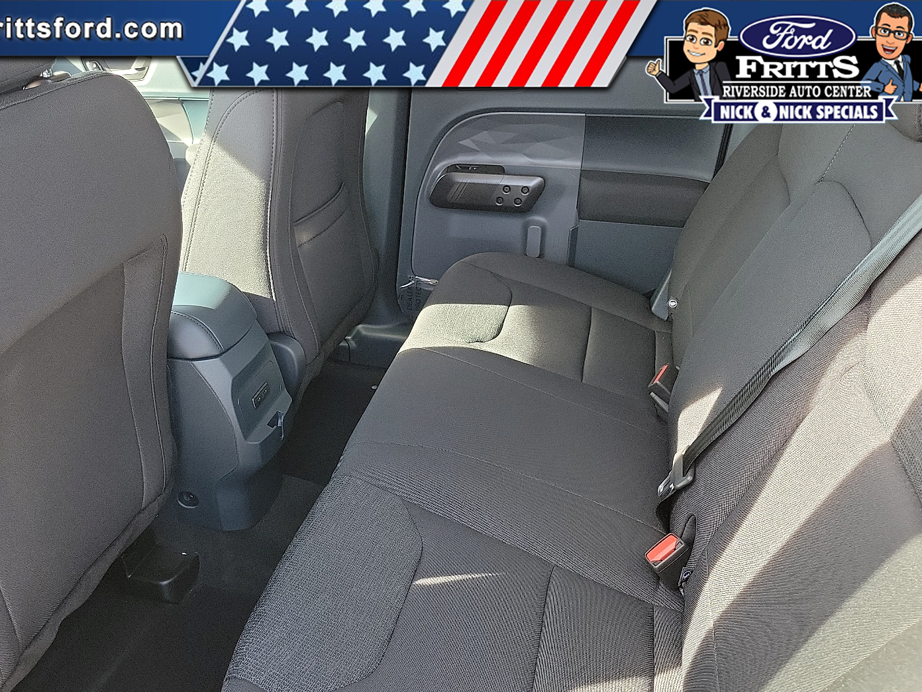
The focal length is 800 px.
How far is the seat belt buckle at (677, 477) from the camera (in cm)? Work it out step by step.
Edges: (656, 493), (694, 468)
Physical size ≈ 6.5 cm
Size in pixels = √((694 - 656)² + (493 - 468)²) = 45 px
Distance = focal length × physical size / size in pixels = 800 × 6.5 / 45 = 115.6 cm
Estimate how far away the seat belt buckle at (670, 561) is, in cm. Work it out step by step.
Edges: (645, 553), (678, 580)
Physical size ≈ 5.5 cm
Size in pixels = √((678 - 645)² + (580 - 553)²) = 43 px
Distance = focal length × physical size / size in pixels = 800 × 5.5 / 43 = 102.3 cm
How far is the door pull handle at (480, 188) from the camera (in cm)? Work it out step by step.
Edges: (435, 184), (543, 190)
Physical size ≈ 23.8 cm
Size in pixels = √((543 - 435)² + (190 - 184)²) = 108 px
Distance = focal length × physical size / size in pixels = 800 × 23.8 / 108 = 176.3 cm
